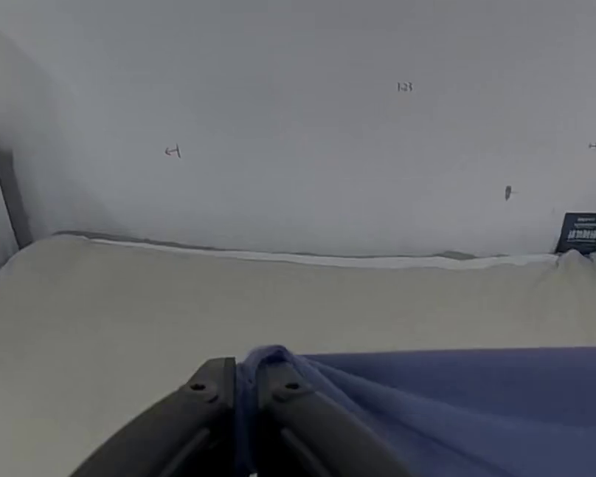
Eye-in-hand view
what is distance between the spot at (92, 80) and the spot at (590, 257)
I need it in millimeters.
Estimated: 1609 mm.
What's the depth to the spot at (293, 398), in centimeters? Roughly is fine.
The depth is 9 cm.
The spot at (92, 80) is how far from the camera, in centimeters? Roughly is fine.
Maybe 105 cm.
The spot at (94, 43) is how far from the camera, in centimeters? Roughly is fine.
Approximately 100 cm.
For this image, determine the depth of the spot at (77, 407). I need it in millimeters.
666 mm.
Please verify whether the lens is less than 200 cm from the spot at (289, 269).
yes
